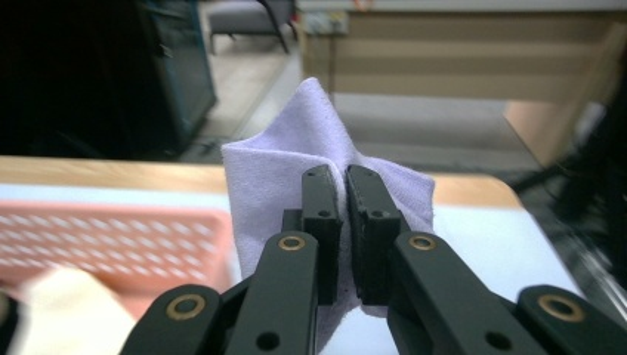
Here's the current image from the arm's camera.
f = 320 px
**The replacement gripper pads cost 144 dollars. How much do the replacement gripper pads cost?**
The replacement gripper pads cost 144 dollars.

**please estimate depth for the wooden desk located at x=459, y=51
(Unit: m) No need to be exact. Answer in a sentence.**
From the look of it, the wooden desk located at x=459, y=51 is 1.3 m from the camera.

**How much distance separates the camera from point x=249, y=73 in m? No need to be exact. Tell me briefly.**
The distance from the camera to point x=249, y=73 is 2.7 m.

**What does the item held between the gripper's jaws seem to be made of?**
Soft fabric

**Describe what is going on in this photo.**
A black gripper is holding a pale purple cloth above a white tabletop with a wood-coloured edge. A pink basket with holes in its side sits on the left with something cream-coloured in it. The background is a blurry room with a chair and other furniture.

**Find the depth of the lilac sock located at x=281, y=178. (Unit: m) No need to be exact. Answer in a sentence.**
In camera coordinates, the lilac sock located at x=281, y=178 has a depth of 0.1 m.

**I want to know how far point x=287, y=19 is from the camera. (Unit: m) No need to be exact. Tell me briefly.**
In camera coordinates, point x=287, y=19 has a depth of 3.2 m.

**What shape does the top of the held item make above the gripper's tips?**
It rises to a rough, pointed peak like a triangle.

